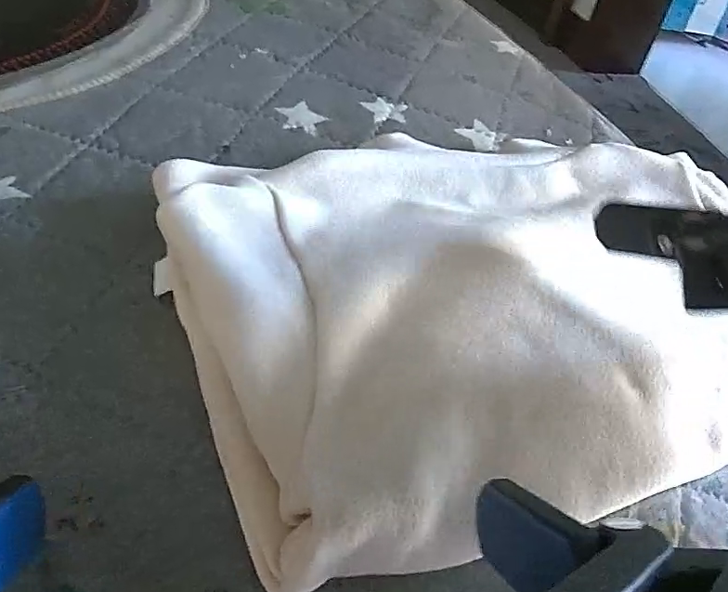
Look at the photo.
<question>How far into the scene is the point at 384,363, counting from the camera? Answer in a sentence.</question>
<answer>The distance from the camera to the point at 384,363 is 18.5 cm.</answer>
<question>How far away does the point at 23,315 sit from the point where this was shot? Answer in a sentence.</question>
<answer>In camera coordinates, the point at 23,315 has a depth of 19.9 cm.</answer>
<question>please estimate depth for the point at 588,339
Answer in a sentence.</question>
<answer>In camera coordinates, the point at 588,339 has a depth of 20.9 cm.</answer>
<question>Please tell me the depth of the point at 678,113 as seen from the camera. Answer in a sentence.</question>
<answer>Looking through the camera, the point at 678,113 is about 209.3 cm away.</answer>
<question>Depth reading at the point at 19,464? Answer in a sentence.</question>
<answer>The z-distance from the camera to the point at 19,464 is 16.6 cm.</answer>
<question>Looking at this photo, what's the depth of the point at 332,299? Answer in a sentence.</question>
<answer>The image puts the point at 332,299 at a depth of 19.3 cm.</answer>
